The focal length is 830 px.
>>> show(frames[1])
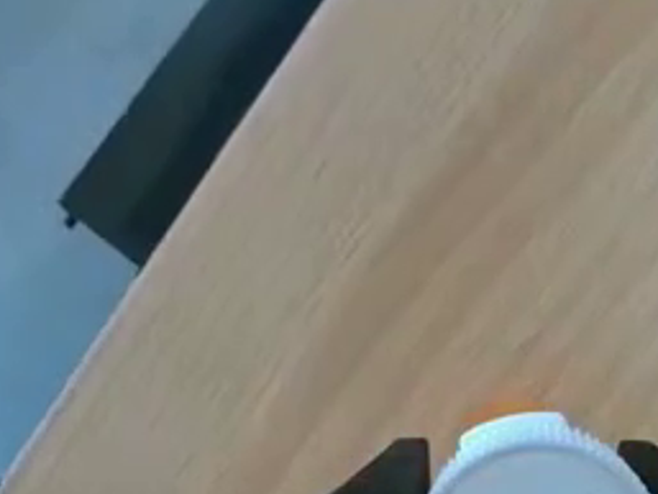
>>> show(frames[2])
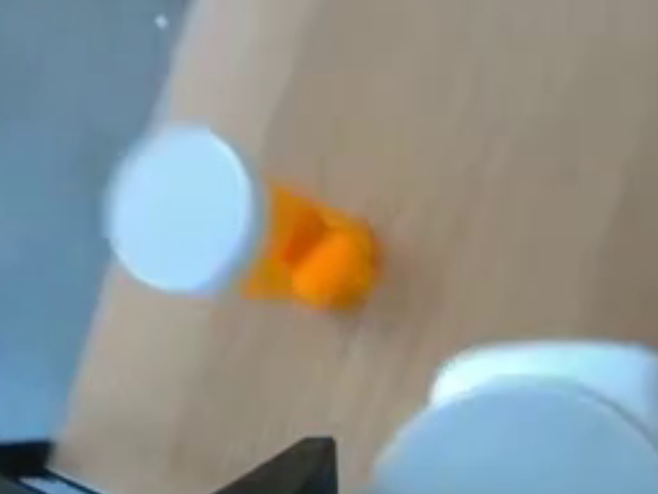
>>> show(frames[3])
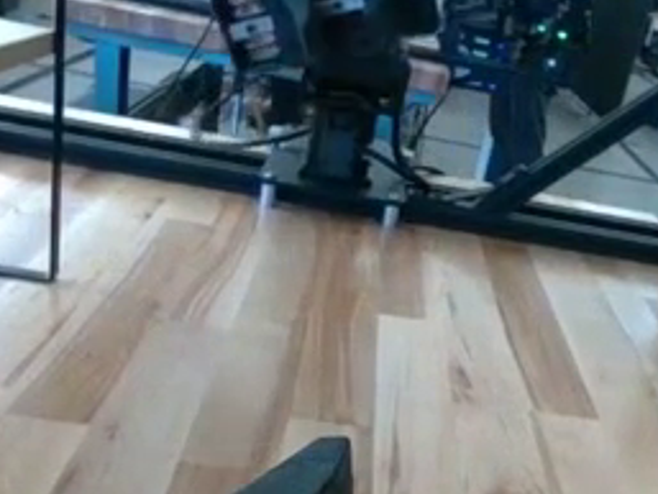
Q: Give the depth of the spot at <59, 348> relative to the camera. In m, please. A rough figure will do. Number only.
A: 0.47
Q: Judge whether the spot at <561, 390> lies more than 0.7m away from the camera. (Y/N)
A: N
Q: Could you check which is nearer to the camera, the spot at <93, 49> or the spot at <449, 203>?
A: spot at <449, 203>
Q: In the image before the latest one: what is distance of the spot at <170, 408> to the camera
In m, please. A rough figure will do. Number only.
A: 0.20
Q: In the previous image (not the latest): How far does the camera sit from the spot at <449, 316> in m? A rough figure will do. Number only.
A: 0.18
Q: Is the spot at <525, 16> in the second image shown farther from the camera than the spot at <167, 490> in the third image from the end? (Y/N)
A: Y
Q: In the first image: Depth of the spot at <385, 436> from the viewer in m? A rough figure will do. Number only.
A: 0.14
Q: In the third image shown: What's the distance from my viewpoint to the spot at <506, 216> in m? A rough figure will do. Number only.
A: 0.75
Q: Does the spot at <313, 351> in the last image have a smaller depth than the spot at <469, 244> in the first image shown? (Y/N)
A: N
